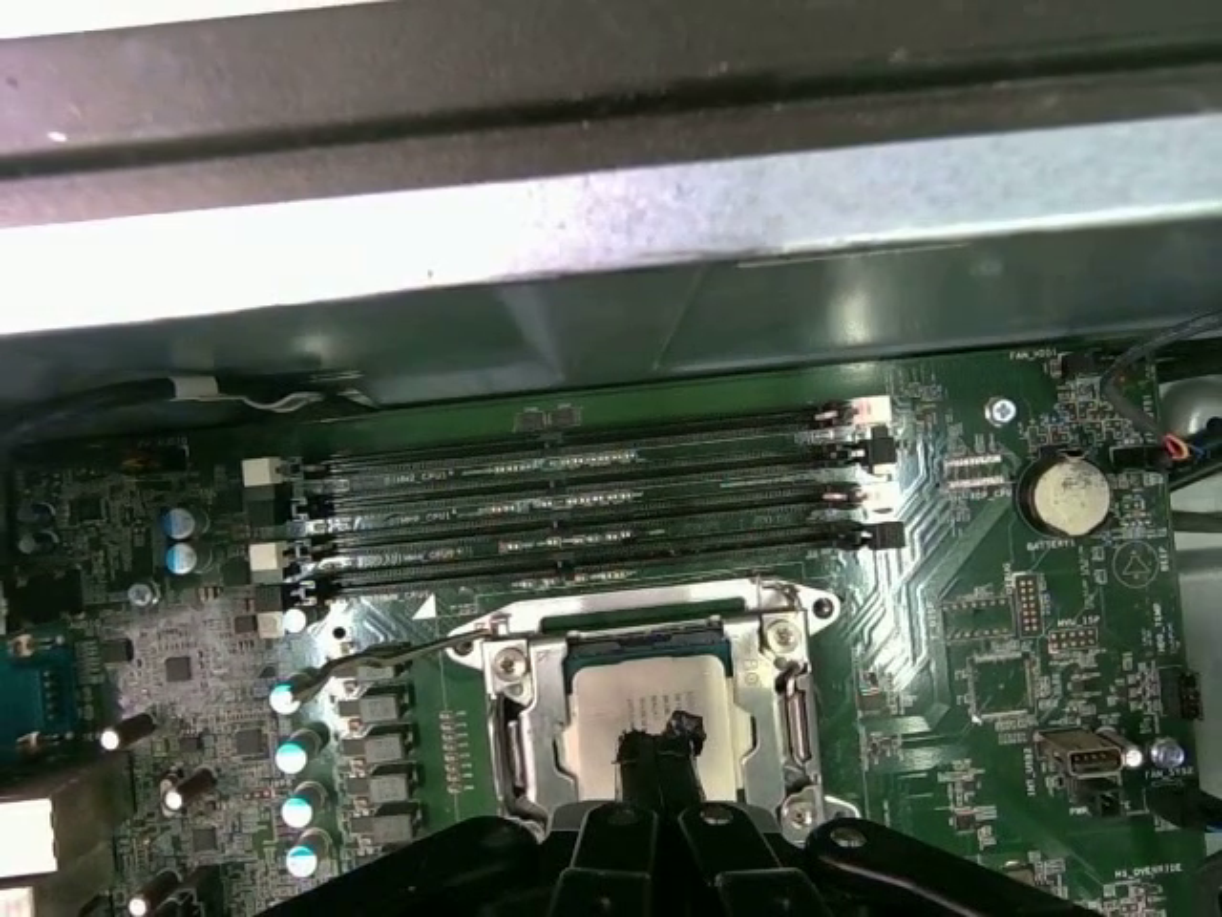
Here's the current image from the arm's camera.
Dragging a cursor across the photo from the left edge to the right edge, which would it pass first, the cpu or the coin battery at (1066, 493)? the cpu
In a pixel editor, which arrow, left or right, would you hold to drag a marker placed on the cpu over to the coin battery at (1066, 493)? right
